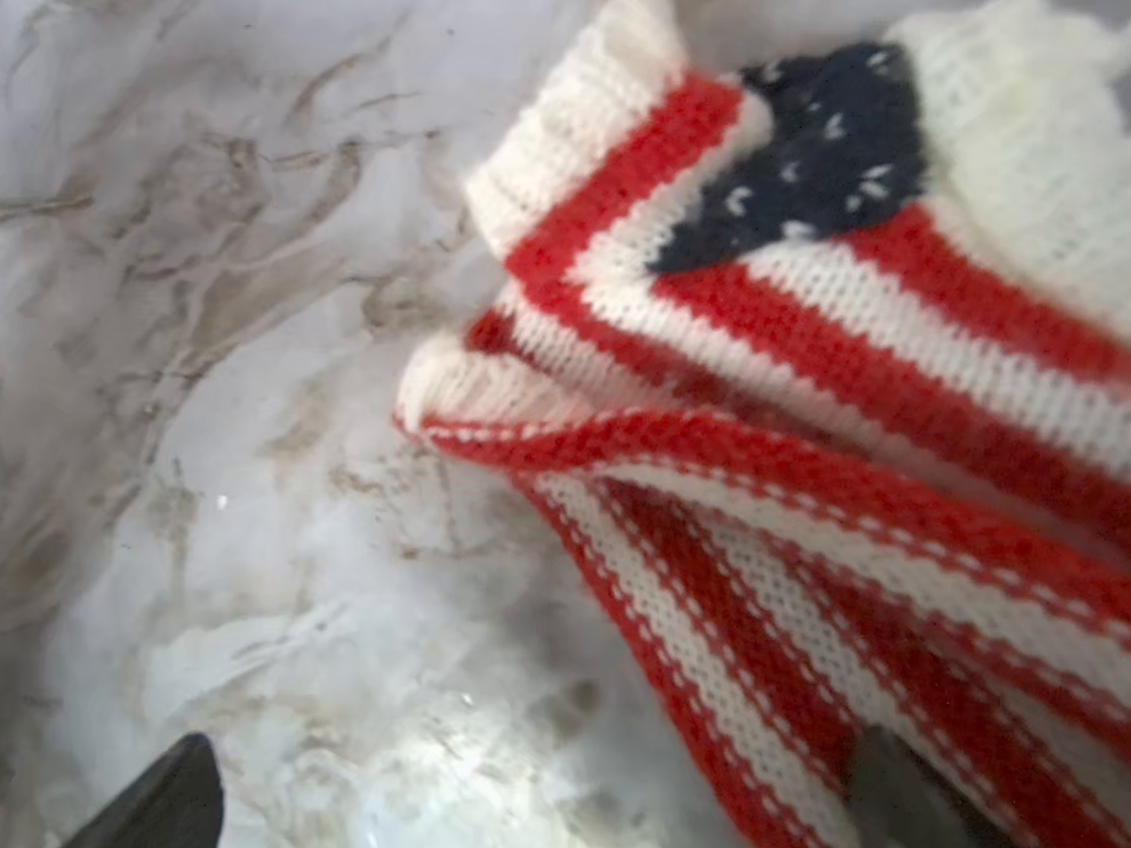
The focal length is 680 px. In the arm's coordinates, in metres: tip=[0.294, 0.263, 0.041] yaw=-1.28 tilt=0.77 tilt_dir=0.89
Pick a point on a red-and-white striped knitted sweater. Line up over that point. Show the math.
Red-and-white striped knitted sweater: pixel (1035, 475)
Going straight down, the gripper lands at: (597, 715)
Gap right in the image ≈ 0.064 m
Gap up in the image ≈ 0.037 m
Image right, in the arm's axes = (cos(yaw), sin(yaw)) = (cos(-1.28), sin(-1.28)) = (0.287, -0.958)
Image up, in the arm's axes = (-sin(yaw), cos(yaw)) = (0.958, 0.287)
Move = gap right · image right + gap up · image up = 0.064 · (0.287, -0.958) + 0.037 · (0.958, 0.287) = (0.054, -0.051) m
Target = tip + move = (0.294, 0.263) + (0.054, -0.051) = (0.348, 0.212) m
Distance to move = √(0.054² + (-0.051)²) = 0.074 m
Lined up already (within 0.02 m)? 0.074 ≥ 0.02, so no
